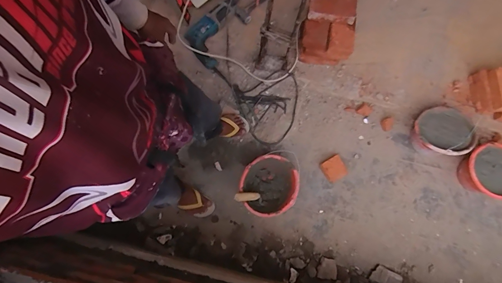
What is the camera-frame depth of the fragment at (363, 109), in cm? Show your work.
Opposite edges: (368, 103), (360, 114)
True size across the line of sight ≈ 7.0 cm
Size in the image = √((368 - 360)² + (114 - 103)²) = 14 px
Focal length ≈ 300 px
Depth = focal length · true size / size in the image = 300 · 7.0 / 14 = 150.0 cm
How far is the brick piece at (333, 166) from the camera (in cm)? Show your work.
Opposite edges: (327, 158), (340, 179)
True size across the line of sight ≈ 10.9 cm
Size in the image = √((340 - 327)² + (179 - 158)²) = 25 px
Depth = focal length · true size / size in the image = 300 · 10.9 / 25 = 130.8 cm
